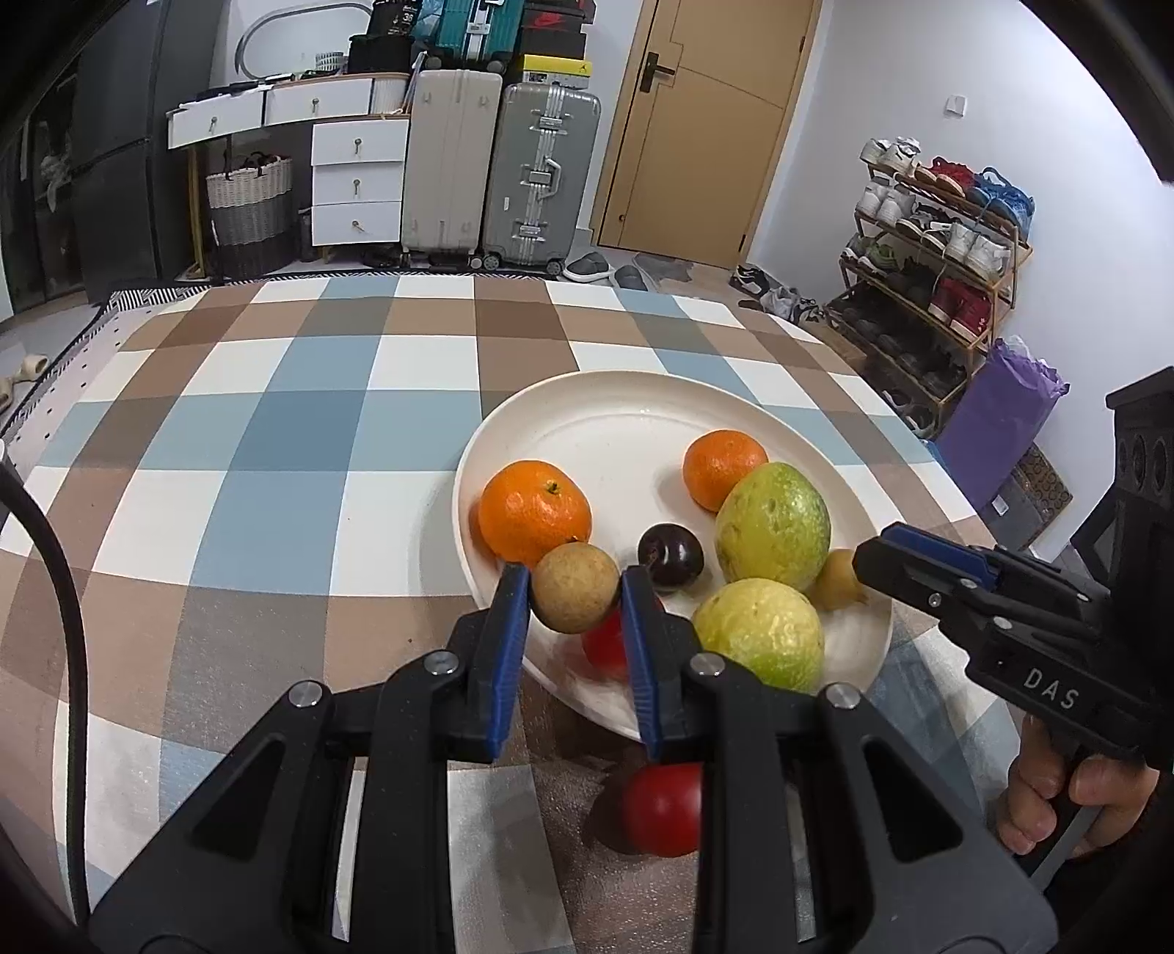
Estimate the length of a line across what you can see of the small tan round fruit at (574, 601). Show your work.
Actual span ≈ 2.6 cm
Endpoints: (574, 542), (574, 633)
Apparent span = 633 − 542 = 91 px
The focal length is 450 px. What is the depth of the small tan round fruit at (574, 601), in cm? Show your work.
Distance = focal length × actual span ÷ apparent span = 450 × 2.6 ÷ 91 = 12.9 cm
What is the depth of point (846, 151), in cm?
176.9
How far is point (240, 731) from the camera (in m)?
0.116
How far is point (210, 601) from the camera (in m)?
0.151
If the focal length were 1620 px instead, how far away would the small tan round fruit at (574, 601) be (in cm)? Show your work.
Distance = focal length × actual span ÷ apparent span = 1620 × 2.6 ÷ 91 = 46.3 cm
